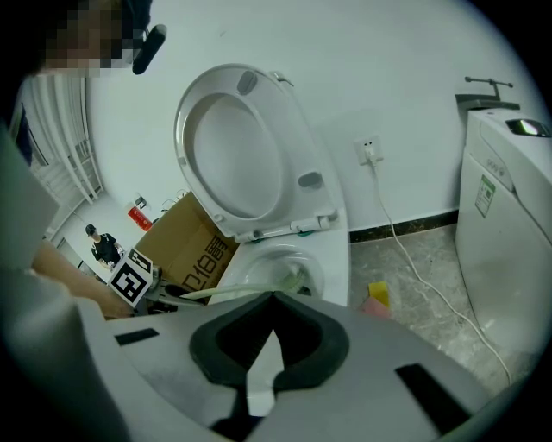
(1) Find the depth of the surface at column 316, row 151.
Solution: 7.1 in
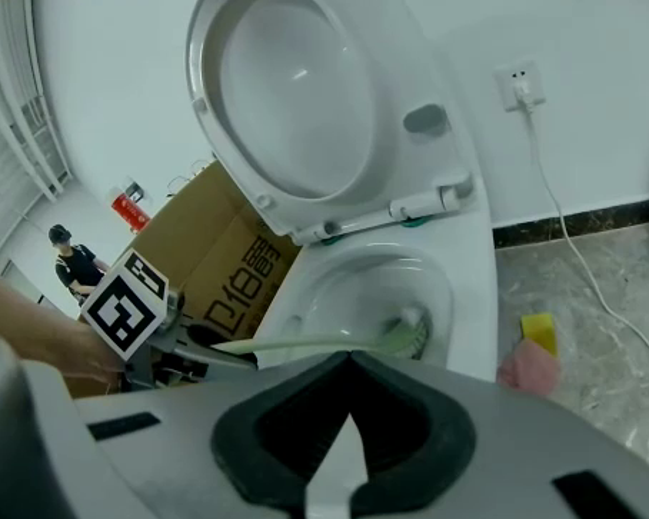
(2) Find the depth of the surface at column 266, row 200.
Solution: 14.6 in
